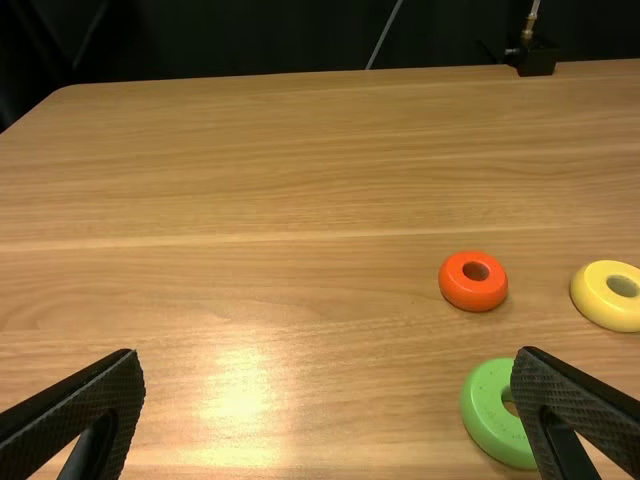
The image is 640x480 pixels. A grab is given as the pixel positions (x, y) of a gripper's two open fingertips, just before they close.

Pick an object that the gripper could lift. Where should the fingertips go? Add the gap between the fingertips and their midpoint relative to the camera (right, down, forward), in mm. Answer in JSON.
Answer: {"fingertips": [[422, 273], [521, 305]], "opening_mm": 65, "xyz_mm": [98, 34, 260]}

